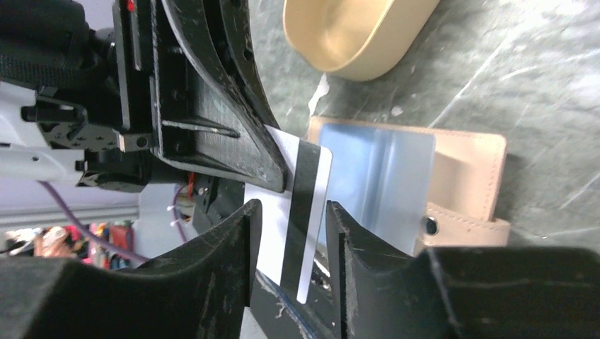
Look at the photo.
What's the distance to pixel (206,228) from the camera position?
43.1 centimetres.
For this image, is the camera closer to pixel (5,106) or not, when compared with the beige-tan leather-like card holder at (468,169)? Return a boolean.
False
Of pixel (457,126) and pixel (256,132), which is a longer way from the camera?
Pixel (457,126).
